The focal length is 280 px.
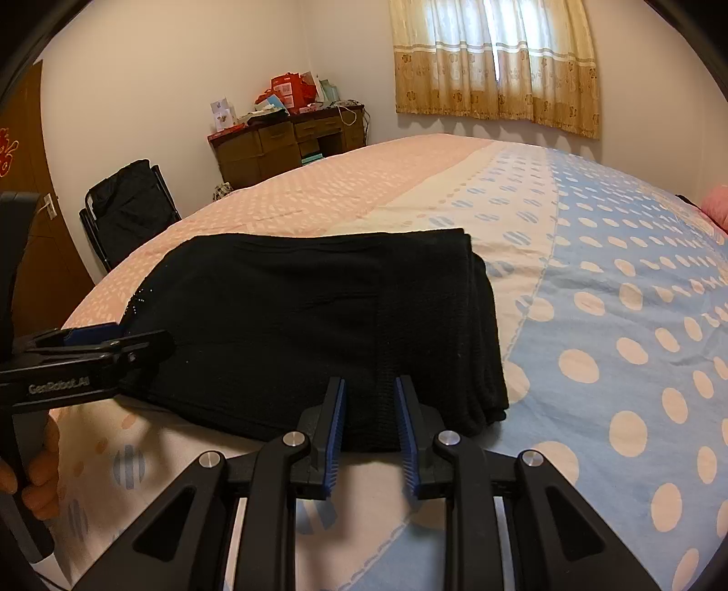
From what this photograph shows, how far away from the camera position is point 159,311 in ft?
0.538

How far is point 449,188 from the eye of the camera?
0.376 meters

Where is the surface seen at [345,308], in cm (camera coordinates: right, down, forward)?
(-1.1, -0.1, 14.5)

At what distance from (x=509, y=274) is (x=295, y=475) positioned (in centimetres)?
20.3

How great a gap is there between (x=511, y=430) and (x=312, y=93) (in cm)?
248.9

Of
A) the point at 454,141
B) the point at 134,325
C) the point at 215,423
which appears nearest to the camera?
the point at 215,423

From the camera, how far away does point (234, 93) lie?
1420mm

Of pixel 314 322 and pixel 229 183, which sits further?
pixel 229 183

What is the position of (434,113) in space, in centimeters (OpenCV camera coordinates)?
(49.9, -145.7, 163.5)

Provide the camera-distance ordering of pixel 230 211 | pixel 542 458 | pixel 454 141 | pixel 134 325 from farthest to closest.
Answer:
1. pixel 454 141
2. pixel 230 211
3. pixel 134 325
4. pixel 542 458

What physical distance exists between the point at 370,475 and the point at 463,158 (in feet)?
2.253

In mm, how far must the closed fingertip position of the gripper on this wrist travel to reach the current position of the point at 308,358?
32

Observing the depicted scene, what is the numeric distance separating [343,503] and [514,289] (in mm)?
177

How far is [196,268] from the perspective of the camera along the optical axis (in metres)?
0.189

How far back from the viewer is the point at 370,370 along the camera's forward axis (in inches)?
4.76

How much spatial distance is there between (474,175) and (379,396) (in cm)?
47.0

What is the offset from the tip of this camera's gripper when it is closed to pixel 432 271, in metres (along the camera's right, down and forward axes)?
(0.032, -0.057, 0.010)

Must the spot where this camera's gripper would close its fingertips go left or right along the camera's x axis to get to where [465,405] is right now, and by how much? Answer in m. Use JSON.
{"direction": "right", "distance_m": 0.036}

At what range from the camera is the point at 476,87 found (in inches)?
52.75

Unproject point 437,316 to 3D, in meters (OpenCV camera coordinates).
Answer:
(0.031, 0.002, 0.120)

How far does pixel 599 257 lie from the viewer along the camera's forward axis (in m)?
0.209

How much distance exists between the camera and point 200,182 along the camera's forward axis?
1.564 metres

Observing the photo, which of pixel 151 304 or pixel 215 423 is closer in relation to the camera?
pixel 215 423

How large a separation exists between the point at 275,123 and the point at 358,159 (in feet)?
3.949

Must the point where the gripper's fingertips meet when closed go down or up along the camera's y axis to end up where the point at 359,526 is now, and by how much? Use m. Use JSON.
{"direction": "down", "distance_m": 0.049}

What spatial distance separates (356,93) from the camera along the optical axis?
1.832 metres
